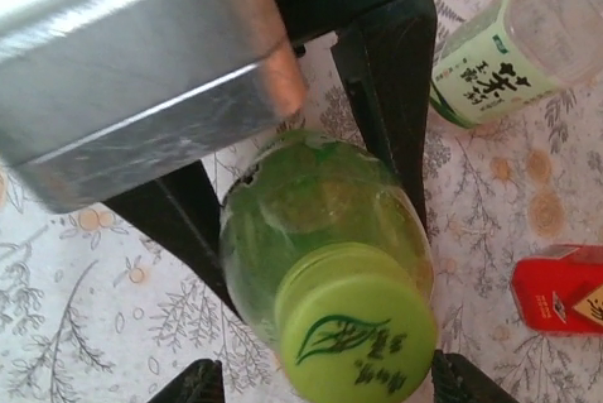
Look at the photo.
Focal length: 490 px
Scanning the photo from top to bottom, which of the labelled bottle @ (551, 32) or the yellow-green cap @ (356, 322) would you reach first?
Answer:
the labelled bottle
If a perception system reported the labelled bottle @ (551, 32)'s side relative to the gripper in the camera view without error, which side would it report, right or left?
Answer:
right
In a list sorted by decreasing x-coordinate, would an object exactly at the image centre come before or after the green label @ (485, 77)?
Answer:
after
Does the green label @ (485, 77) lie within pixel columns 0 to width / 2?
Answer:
no
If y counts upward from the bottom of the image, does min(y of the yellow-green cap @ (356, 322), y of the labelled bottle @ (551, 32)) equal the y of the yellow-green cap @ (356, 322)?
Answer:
yes
